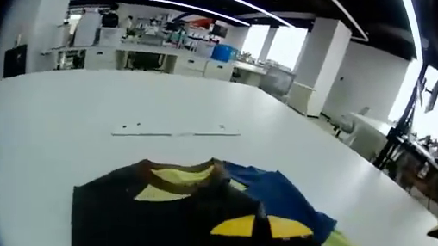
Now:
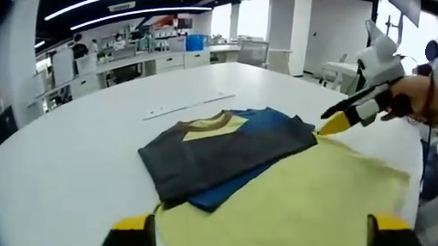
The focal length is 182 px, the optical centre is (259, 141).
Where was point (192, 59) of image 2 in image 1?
[214, 69]
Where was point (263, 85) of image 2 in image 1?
[278, 128]
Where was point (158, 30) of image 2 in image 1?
[193, 29]
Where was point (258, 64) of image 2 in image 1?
[278, 96]
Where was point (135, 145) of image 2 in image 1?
[79, 175]
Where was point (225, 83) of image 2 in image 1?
[234, 112]
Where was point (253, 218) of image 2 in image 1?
out of view
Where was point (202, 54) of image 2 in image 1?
[225, 67]
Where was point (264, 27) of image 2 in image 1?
[294, 58]
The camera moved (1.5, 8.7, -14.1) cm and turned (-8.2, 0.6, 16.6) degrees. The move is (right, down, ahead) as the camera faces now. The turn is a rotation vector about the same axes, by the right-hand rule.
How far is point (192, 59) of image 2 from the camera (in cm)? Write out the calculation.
Same point in image 1: (214, 69)
Lens distortion: too large to triangulate
Depth ≈ 220.8 cm
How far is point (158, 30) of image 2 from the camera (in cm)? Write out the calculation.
Same point in image 1: (193, 29)
Lens distortion: too large to triangulate
Depth ≈ 451.5 cm
